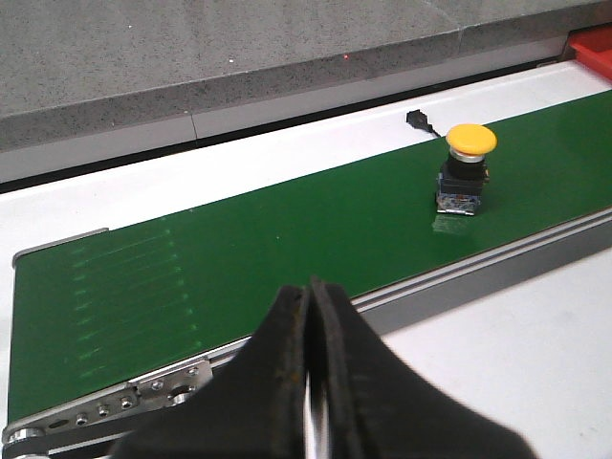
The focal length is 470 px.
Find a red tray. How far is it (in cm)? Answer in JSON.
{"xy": [591, 43], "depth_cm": 74.3}
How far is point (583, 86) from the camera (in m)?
0.693
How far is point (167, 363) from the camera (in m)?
0.324
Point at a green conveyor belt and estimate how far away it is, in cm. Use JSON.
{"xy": [113, 305], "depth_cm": 36.0}
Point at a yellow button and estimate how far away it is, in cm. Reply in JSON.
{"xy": [469, 139], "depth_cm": 37.1}
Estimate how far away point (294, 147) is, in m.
0.608
